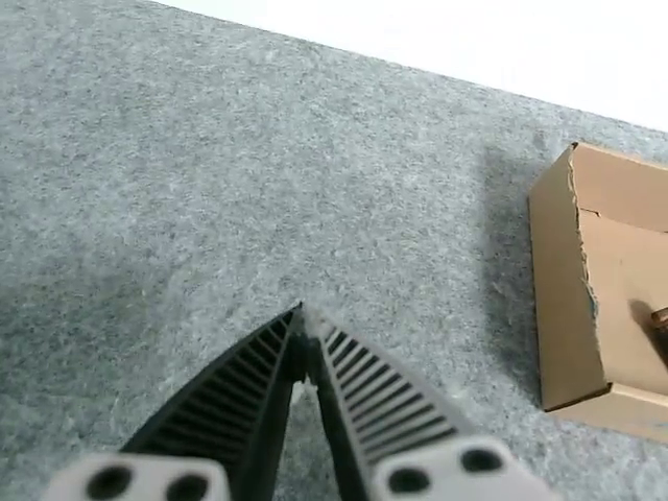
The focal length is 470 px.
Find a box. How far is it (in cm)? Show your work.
Position in the image: (568, 303)
Edge pixels: (598, 147), (598, 425)
Size in pixels = 425 - 147 = 278 px
Real size: about 15.5 cm
Depth = focal length * real size / size in pixels = 470 * 15.5 / 278 = 26.2 cm
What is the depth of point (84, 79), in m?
0.299
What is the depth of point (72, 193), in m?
0.255
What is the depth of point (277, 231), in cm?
26.8
